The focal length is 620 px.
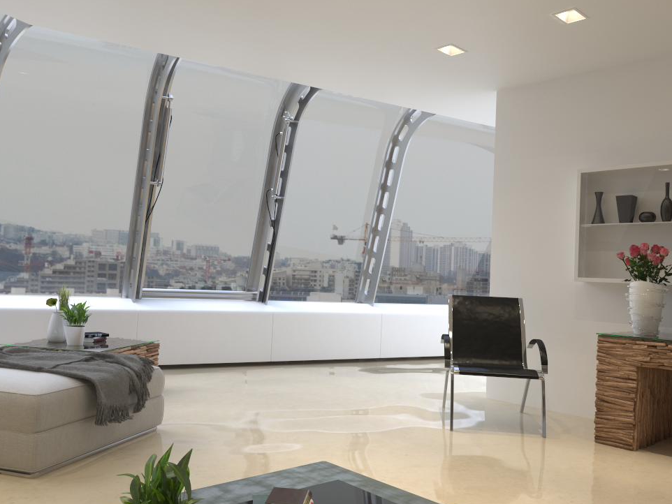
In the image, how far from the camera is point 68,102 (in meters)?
6.05

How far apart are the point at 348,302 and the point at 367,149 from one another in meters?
2.06

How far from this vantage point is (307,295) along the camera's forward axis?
7.99 metres

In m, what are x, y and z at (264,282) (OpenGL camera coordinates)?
(-0.88, -0.37, -7.59)

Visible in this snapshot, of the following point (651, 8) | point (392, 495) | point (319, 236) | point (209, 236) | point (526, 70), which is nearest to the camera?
point (392, 495)

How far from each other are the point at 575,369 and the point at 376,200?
365 centimetres

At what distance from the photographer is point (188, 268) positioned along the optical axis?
7106 millimetres

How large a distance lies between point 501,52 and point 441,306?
4.53 metres

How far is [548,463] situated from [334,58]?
3515 millimetres

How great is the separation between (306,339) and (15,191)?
3504 millimetres

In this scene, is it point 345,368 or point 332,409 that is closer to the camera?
point 332,409

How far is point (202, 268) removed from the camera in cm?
719

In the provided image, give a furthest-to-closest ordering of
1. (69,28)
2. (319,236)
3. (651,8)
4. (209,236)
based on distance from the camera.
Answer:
(319,236)
(209,236)
(69,28)
(651,8)

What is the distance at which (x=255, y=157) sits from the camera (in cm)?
713

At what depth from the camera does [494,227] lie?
5.83 meters

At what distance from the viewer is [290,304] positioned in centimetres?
755

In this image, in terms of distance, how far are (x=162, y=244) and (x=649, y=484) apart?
522 cm

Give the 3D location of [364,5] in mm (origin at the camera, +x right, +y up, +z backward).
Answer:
(195, 1665, -4185)

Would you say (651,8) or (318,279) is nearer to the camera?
(651,8)

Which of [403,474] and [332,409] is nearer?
[403,474]

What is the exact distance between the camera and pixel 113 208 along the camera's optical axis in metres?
6.53

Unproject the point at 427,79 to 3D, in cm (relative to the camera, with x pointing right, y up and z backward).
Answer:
(84, 157, -568)

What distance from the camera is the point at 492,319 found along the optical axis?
5.19 m
